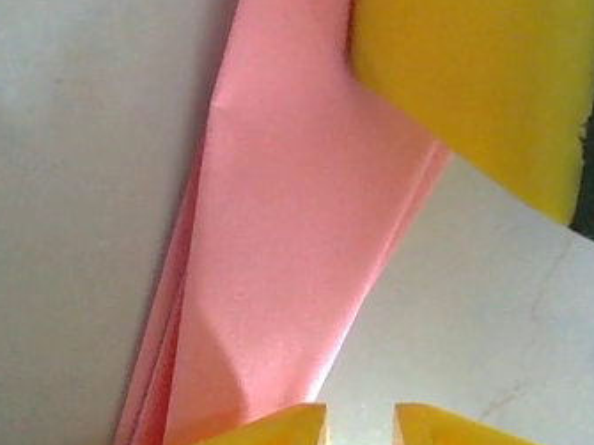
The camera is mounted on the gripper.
How much is the distance from the spot at pixel (538, 197) to the spot at pixel (320, 234) in millimeters? Leave out the unit. 34
Is it the spot at pixel (476, 176) or the spot at pixel (582, 156) that's farther from the camera? spot at pixel (476, 176)
Which is at a greater distance from the camera, the spot at pixel (320, 234) or the spot at pixel (538, 197)? spot at pixel (320, 234)
Let me know the depth of the spot at pixel (355, 149). (Unit: millimeters) Leave out the unit. 101
Q: distance between the spot at pixel (582, 156) and the spot at pixel (55, 348) in millimeters? Leave out the unit. 62
Need depth of the spot at pixel (55, 348) from the camera. (Unit: millimeters) Leave out the unit. 81
Find the depth of the spot at pixel (48, 367). (Unit: millimeters) Leave out the unit. 81
